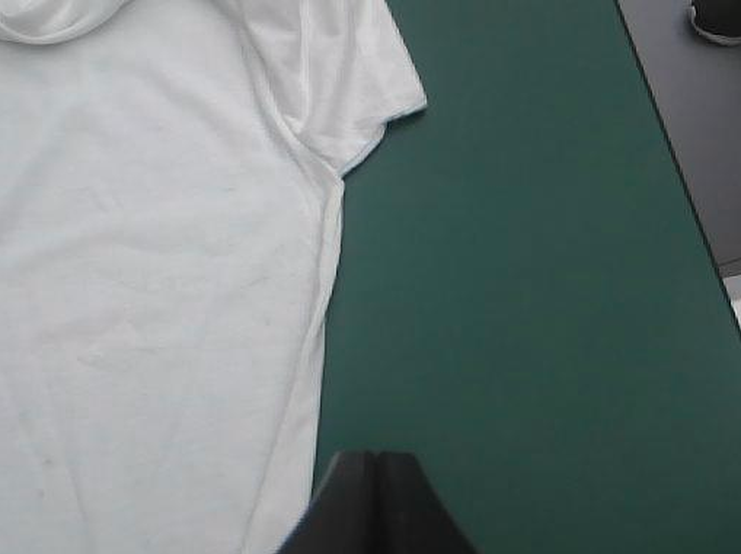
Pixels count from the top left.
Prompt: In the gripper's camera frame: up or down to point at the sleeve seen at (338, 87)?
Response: up

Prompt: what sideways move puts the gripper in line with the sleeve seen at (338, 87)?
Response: left by 1.8cm

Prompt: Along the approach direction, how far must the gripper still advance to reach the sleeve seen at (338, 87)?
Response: 30.7cm

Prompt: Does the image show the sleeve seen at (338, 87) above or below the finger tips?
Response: above

